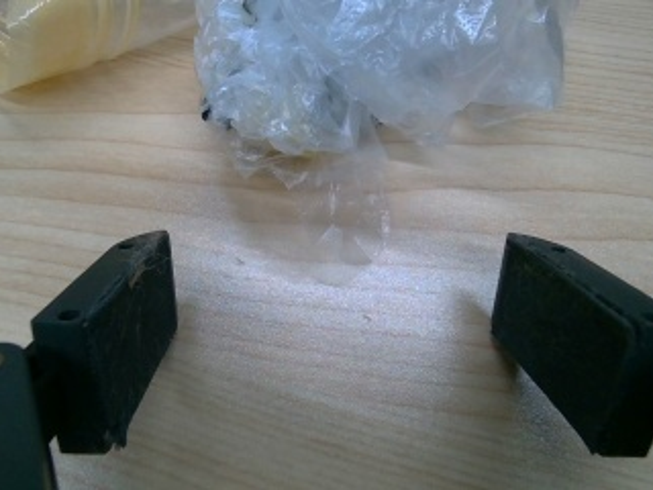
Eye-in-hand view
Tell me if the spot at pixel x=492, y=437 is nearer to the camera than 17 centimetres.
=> yes
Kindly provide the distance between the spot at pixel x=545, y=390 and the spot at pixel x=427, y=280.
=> around 3.8 centimetres
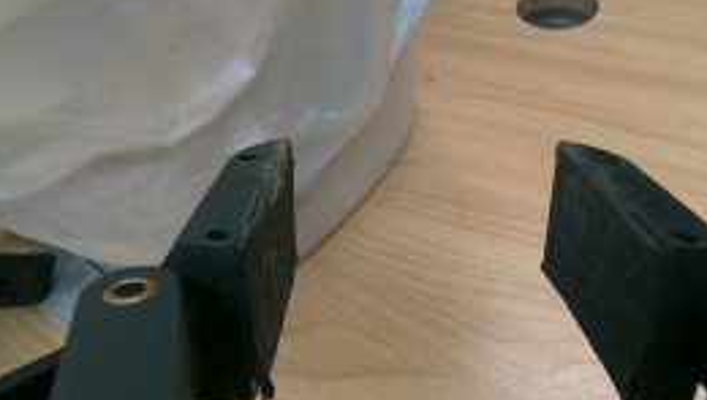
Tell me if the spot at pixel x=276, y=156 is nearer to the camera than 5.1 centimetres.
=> no
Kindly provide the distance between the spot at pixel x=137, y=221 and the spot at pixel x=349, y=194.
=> around 10.5 centimetres
